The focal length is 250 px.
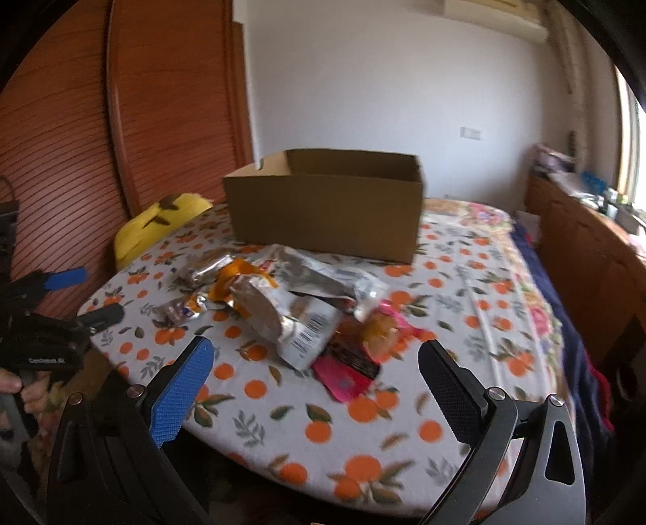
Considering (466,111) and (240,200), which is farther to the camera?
(466,111)

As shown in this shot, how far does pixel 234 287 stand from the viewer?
27.8 cm

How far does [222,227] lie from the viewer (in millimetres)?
488

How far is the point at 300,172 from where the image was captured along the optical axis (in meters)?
0.55

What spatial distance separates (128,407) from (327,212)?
12.62 inches

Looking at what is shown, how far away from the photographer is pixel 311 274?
283 millimetres

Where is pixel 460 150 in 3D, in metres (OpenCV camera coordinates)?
(1.156, -0.941, 1.599)

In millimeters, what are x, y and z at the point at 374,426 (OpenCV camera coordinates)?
(46, 128, 167)

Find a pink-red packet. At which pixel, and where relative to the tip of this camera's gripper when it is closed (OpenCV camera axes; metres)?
[343, 376], offset (0.023, 0.061, 0.078)

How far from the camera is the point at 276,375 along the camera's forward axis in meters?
0.21

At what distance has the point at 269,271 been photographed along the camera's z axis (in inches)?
12.04

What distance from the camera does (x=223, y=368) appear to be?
0.22 metres

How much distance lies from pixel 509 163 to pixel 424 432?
7.327 ft

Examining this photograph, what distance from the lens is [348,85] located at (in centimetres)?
160.5

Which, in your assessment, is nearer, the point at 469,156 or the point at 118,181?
the point at 118,181

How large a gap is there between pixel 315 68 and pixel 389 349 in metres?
2.21

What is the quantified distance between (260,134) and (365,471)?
8.102 ft
